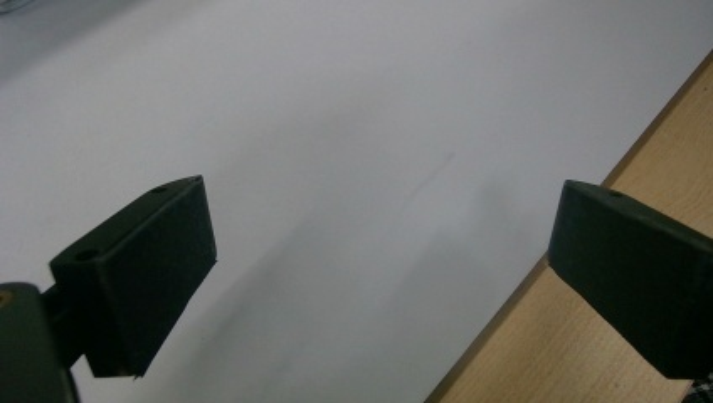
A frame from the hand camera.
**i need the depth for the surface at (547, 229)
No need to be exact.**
Depth: 12 cm.

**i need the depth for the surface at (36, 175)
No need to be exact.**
Depth: 14 cm.

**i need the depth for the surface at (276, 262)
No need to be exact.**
Depth: 12 cm.

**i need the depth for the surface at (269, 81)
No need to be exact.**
Depth: 15 cm.

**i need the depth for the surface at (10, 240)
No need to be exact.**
Depth: 13 cm.

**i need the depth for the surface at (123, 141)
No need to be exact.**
Depth: 14 cm.

